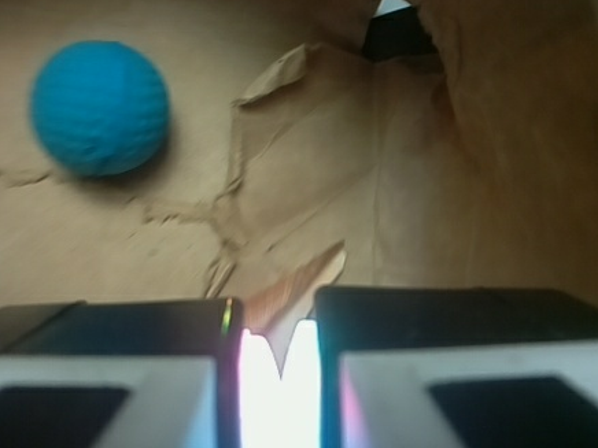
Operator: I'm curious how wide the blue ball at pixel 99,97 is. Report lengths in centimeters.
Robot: about 3.8 centimeters
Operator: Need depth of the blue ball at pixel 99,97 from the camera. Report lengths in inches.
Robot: about 4.8 inches
